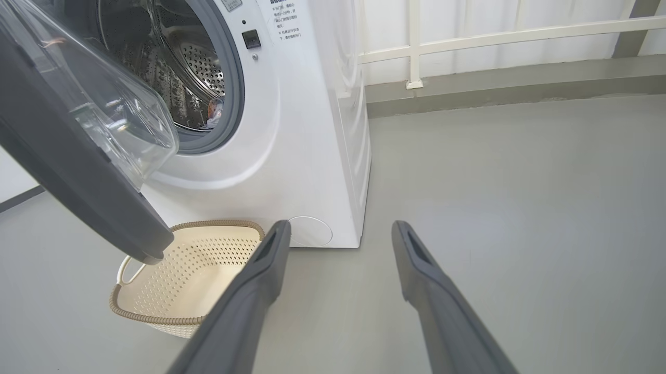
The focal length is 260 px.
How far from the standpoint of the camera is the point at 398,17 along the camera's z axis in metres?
0.97

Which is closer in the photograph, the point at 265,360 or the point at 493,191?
the point at 265,360

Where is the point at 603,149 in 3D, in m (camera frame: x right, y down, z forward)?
(0.787, -0.105, 0.704)

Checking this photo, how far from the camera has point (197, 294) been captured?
59.1cm

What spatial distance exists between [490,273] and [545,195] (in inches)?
11.46

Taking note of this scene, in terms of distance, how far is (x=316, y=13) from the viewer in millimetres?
316

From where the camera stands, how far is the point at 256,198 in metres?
0.52

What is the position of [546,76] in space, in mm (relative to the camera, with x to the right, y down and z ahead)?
(870, -445, 1003)

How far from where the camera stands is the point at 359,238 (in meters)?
0.58

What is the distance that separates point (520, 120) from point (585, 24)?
0.44 m

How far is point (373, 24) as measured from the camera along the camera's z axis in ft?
3.26

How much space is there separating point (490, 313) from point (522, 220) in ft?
0.83

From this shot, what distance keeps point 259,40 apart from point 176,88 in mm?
457

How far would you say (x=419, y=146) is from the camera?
3.033 feet

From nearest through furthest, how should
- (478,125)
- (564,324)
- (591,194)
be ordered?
(564,324)
(591,194)
(478,125)

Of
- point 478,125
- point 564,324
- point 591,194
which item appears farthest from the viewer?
point 478,125

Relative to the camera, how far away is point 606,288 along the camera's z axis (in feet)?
1.38

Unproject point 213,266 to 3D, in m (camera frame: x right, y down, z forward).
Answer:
(-0.296, 0.203, 0.635)

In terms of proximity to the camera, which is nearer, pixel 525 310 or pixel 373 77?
pixel 525 310

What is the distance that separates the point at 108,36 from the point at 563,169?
1108 mm

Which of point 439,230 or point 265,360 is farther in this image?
point 439,230

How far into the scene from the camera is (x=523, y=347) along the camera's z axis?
15.06 inches

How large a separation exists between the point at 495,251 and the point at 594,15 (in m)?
1.06
